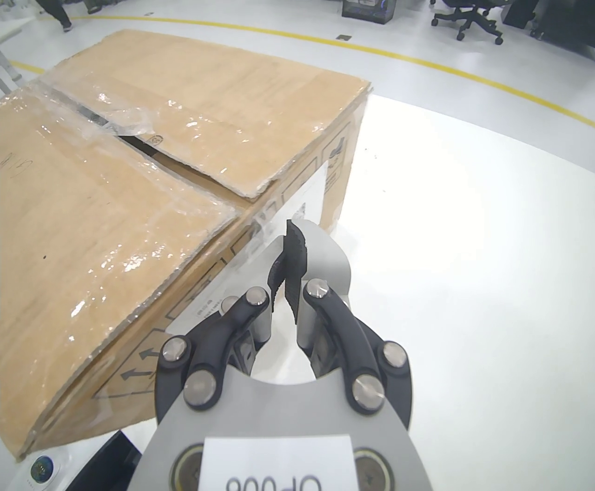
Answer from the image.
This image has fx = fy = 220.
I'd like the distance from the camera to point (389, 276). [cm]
24.1cm

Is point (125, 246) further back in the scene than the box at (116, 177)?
Nope

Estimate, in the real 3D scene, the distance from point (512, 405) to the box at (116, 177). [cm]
35.1cm

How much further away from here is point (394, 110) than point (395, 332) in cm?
16.2cm

